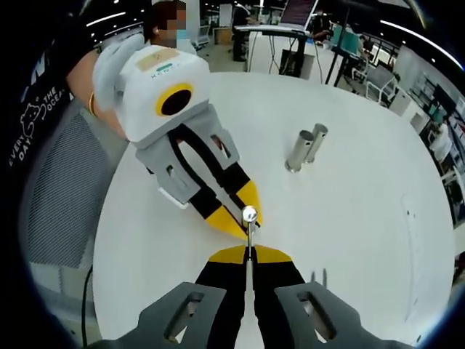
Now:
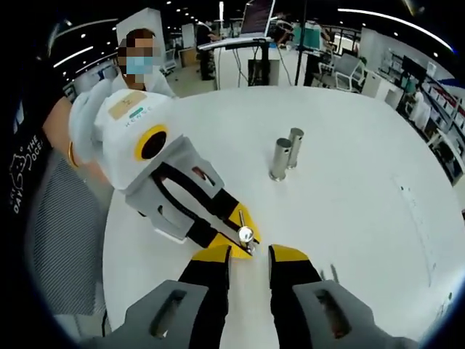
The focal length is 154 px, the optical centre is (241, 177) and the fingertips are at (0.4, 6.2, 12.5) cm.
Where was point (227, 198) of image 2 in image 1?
[239, 172]
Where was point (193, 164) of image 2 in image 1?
[213, 132]
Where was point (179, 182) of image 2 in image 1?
[195, 146]
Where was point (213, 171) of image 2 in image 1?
[231, 142]
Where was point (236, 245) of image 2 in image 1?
[237, 223]
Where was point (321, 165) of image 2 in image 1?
[337, 167]
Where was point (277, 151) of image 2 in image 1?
[299, 142]
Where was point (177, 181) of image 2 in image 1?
[193, 145]
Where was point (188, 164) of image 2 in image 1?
[207, 131]
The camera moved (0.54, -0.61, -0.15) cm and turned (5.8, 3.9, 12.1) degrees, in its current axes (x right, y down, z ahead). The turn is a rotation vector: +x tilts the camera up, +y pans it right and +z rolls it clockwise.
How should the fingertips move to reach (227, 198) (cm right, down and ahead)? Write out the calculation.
Match in image 1: (239, 172)
Lens distortion: small
With the camera's turn undone = (239, 172) rotated by (-5.8, -3.9, -12.1) degrees = (229, 189)
Parallax in y = 189 - 198 = -9 px, too small to triangulate
Depth ≈ 14.5 cm
Right of the camera = (x - centre x) * depth / focal length = (227 - 241) * 14.5 / 154 = -1.3 cm
Down from the camera = (y - centre y) * depth / focal length = (198 - 177) * 14.5 / 154 = 2.0 cm
From the fingertips = (right, down, depth) - fingertips = (-1.3, 2.0, 14.5) - (0.4, 6.2, 12.5) = (-1.7, -4.2, 2.0) cm
Between the fingers? no
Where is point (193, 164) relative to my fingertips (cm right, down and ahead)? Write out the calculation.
Match in image 1: (213, 132)
Lens distortion: small
With the camera's turn undone = (213, 132) rotated by (-5.8, -3.9, -12.1) degrees = (196, 156)
Parallax in y = 156 - 164 = -8 px, too small to triangulate
Depth ≈ 13.9 cm
Right of the camera ≈ -4.5 cm
Down from the camera ≈ -1.2 cm
From the fingertips = (right, down, depth) - fingertips = (-4.5, -1.2, 13.9) - (0.4, 6.2, 12.5) = (-4.9, -7.4, 1.4) cm
Between the fingers? no
